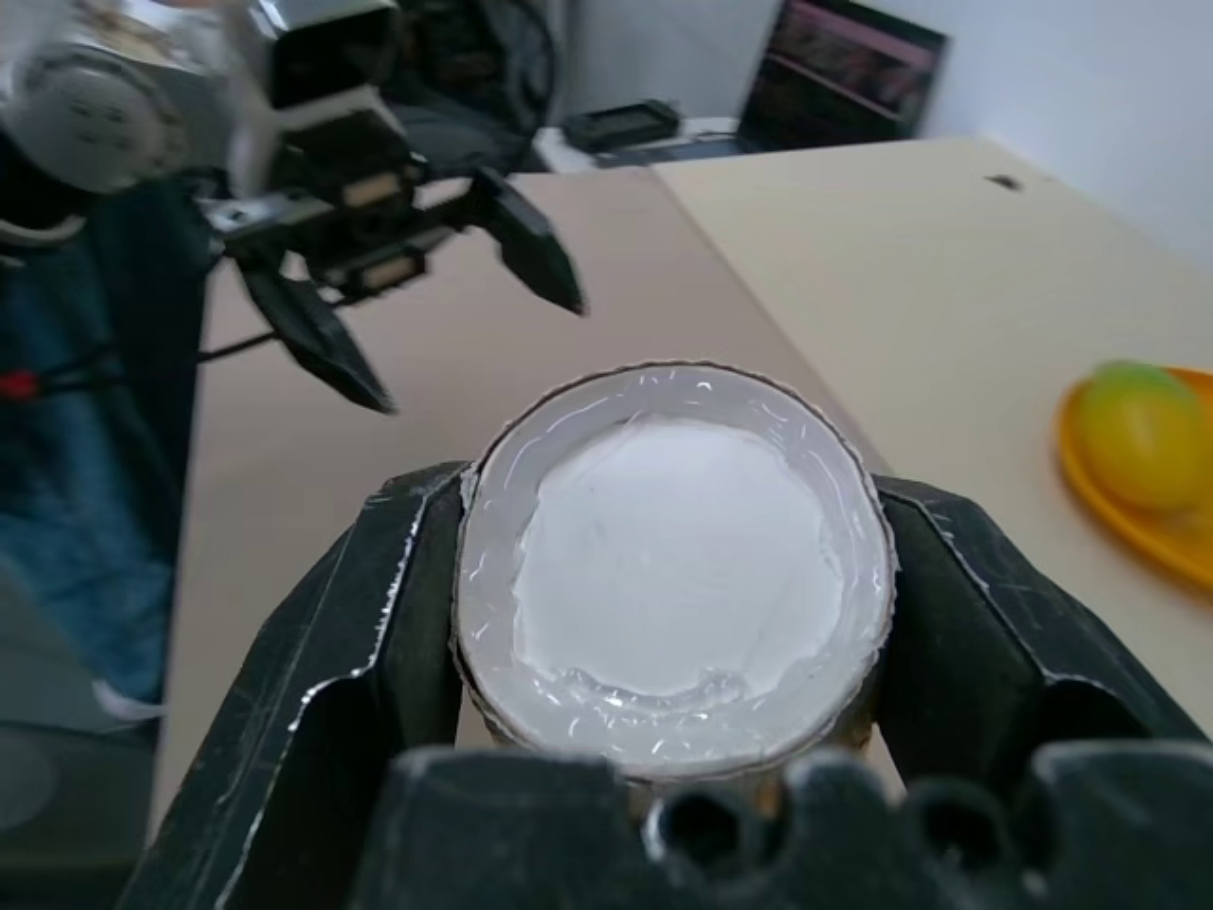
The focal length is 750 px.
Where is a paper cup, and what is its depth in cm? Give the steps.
Location: (675, 582)
Edge pixels: (458, 556), (891, 592)
Size in the image = √((891 - 458)² + (592 - 556)²) = 434 px
Real size ≈ 4.6 cm
Distance = focal length · real size / size in the image = 750 · 4.6 / 434 = 7.9 cm
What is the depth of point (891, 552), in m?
0.079
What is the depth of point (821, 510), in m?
0.084
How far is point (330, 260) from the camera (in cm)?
26.8
